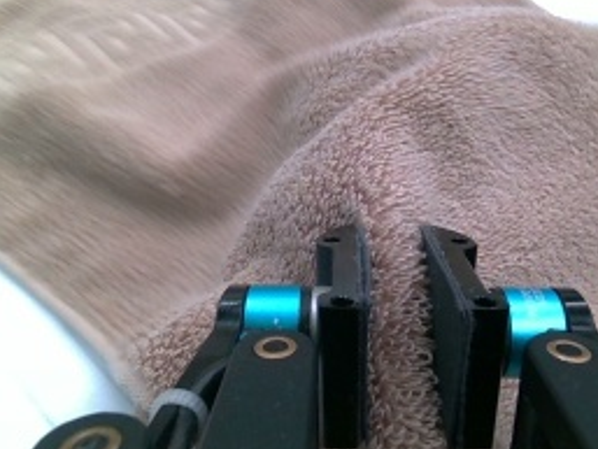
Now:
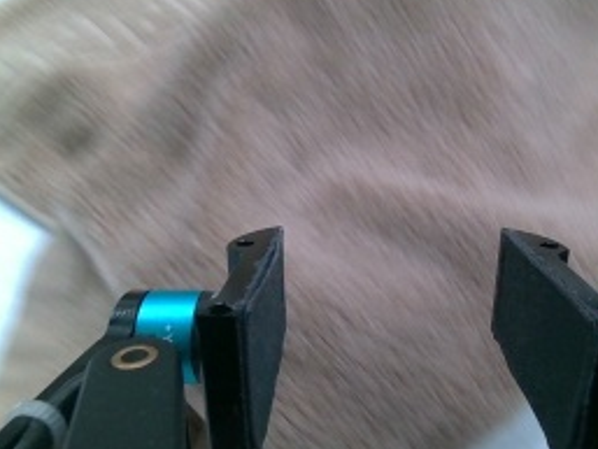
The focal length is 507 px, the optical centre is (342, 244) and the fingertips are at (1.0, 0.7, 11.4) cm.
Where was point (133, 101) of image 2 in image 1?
[104, 126]
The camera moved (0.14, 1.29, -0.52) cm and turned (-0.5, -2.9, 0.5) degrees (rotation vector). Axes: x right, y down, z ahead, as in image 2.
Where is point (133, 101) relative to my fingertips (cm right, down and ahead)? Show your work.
Same point in image 1: (104, 126)
Lens distortion: small
Without the rotation = (104, 126) rotated by (0.5, 2.9, -0.5) degrees = (133, 126)
Disparity in y = 126 − 101 = 25 px
Pixels from centre = 126 − 244 = -118 px
Depth = (focal length × move down − pixels from centre × move ahead) / disparity = (507 × 1.29 − (-118) × (-0.52)) / 25 = (654.03 − 61.36) / 25 = 592.67 / 25 = 23.7 cm
Right of the camera = (x − centre x) × depth / focal length = (133 − 342) × 23.7 / 507 = -9.8 cm
Down from the camera = (y − centre y) × depth / focal length = (101 − 244) × 23.7 / 507 = -6.7 cm
Offset = (right, down, depth) − fingertips = (-9.8, -6.7, 23.7) − (1.0, 0.7, 11.4) = (-10.8, -7.4, 12.3) cm
Would closing now pinch that exact spot? no
